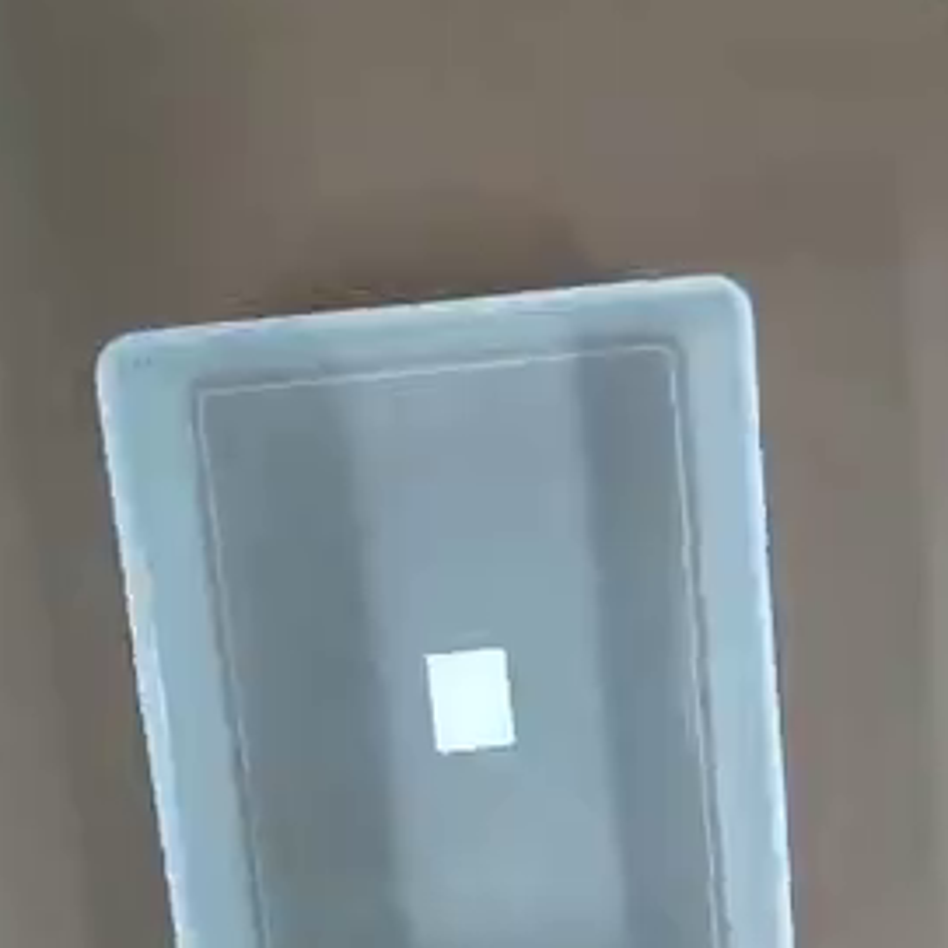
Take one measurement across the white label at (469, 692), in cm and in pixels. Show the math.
True span ≈ 4.6 cm
Endpoints: (464, 650), (476, 751)
Span in the image = √((476 - 464)² + (751 - 650)²) = 102 px
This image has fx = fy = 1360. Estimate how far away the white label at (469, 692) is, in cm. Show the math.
Distance from the camera = focal length · true span / span in the image = 1360 · 4.6 / 102 = 61.3 cm
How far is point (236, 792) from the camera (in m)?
0.61
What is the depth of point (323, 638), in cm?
61.0
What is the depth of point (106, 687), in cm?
61.4
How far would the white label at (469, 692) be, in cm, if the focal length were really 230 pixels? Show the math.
Distance from the camera = focal length · true span / span in the image = 230 · 4.6 / 102 = 10.4 cm
